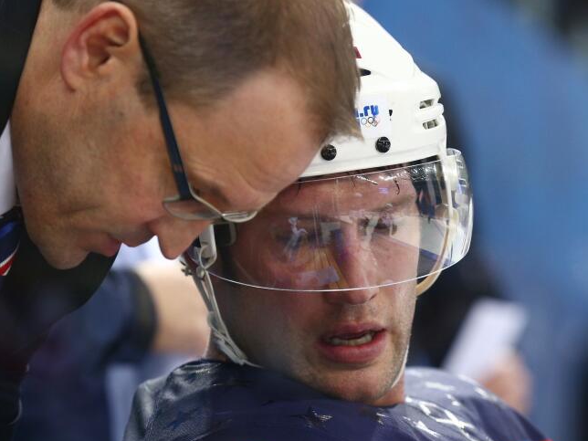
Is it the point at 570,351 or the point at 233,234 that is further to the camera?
the point at 570,351

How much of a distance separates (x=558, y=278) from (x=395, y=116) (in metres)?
5.76

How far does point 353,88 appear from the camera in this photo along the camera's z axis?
3.78 m

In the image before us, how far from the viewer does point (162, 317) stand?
6257 mm

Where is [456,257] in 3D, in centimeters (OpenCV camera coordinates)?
(31, 7, 462)

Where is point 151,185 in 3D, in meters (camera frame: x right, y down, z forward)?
(-0.22, -0.05, 3.73)

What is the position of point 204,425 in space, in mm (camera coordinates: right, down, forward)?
(-146, 335, 3921)

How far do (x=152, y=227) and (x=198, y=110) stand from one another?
363 mm

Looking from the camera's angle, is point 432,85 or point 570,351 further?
point 570,351

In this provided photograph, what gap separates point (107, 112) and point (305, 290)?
738 mm

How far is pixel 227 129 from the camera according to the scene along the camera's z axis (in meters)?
3.60

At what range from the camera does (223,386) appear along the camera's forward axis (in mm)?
4171

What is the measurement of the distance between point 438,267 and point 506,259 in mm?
4704

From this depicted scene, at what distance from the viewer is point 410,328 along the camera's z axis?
4.62m

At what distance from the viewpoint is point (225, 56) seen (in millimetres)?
3522

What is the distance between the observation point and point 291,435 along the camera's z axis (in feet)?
12.5

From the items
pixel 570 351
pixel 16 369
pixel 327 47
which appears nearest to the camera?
pixel 327 47

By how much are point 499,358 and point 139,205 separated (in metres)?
3.80

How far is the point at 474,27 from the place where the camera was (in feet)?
31.5

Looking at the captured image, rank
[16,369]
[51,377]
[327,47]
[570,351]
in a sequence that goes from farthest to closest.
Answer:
[570,351]
[51,377]
[16,369]
[327,47]

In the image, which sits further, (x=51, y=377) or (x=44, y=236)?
(x=51, y=377)

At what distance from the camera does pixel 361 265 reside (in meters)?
4.23

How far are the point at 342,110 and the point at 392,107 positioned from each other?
0.55 metres
